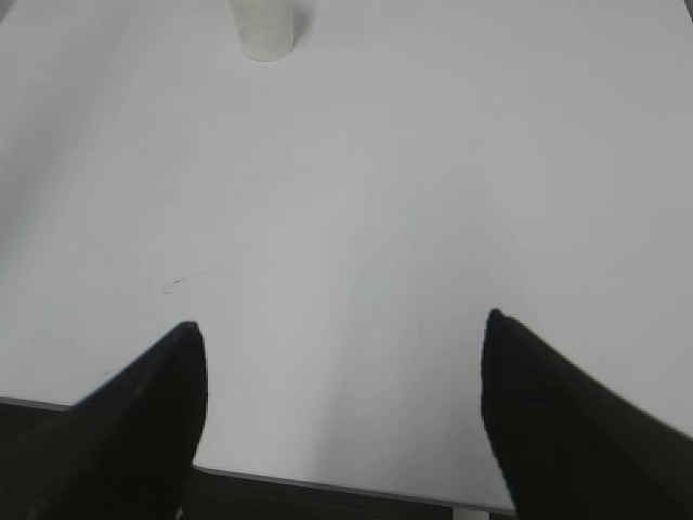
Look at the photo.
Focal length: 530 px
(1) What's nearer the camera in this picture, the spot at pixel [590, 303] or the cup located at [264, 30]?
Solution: Of the spot at pixel [590, 303] and the cup located at [264, 30], the lower depth value goes to the spot at pixel [590, 303].
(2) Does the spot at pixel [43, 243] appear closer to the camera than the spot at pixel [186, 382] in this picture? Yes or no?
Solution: no
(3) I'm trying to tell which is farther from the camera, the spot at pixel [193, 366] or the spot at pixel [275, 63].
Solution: From the camera's viewpoint, the farther of the spot at pixel [193, 366] and the spot at pixel [275, 63] is the spot at pixel [275, 63].
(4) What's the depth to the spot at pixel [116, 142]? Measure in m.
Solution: Relative to the camera, the spot at pixel [116, 142] sits at a depth of 0.461 metres.
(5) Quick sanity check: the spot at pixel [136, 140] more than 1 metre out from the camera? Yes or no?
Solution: no
